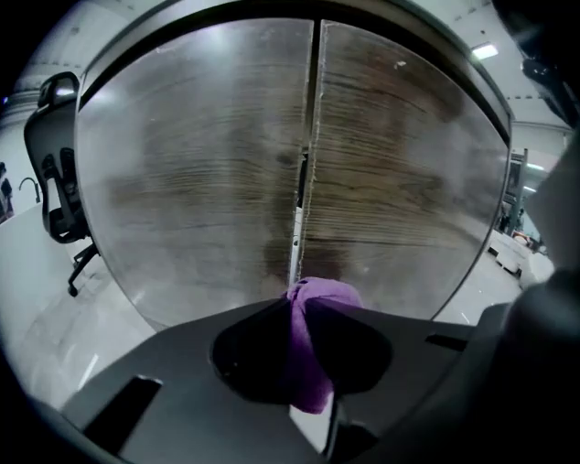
[INFO] the cabinet doors near column 199, row 182 camera depth: 98mm.
[INFO] camera-to-point at column 301, row 313 distance: 97mm.
[INFO] relative depth the point at column 417, row 282 wrt the point at column 317, row 199: 47mm.
[INFO] depth of the purple cloth near column 327, row 289: 104mm.
